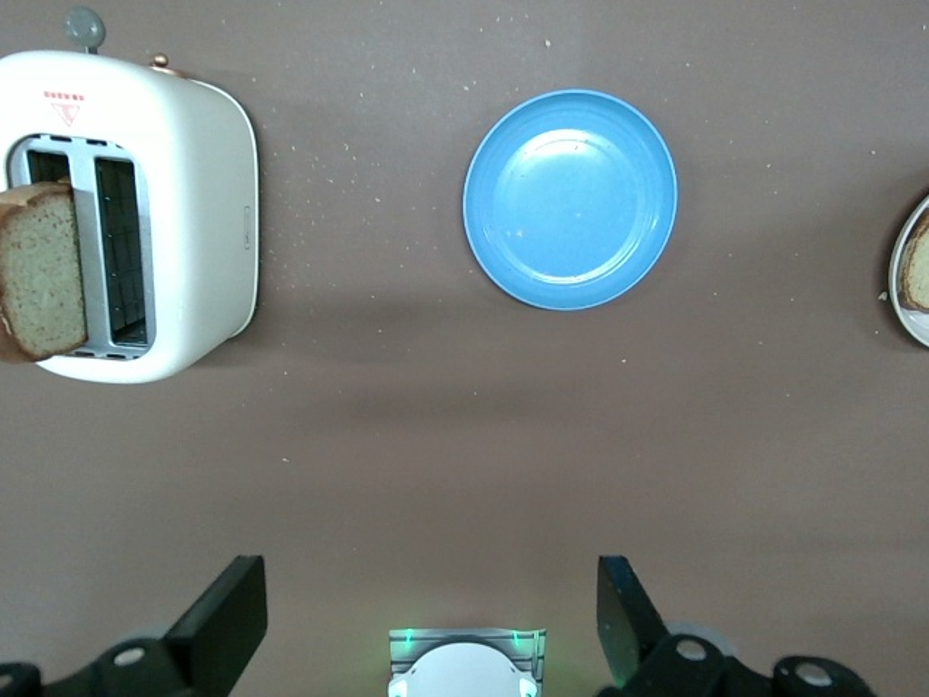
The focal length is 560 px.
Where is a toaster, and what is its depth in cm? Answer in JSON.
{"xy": [156, 151], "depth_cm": 36.1}
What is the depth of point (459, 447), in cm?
61.7
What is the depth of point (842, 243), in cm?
56.5
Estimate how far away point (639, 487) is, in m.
0.64
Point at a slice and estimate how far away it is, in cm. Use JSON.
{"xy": [44, 325], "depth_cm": 35.3}
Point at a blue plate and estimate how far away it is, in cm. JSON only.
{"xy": [572, 182], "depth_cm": 52.7}
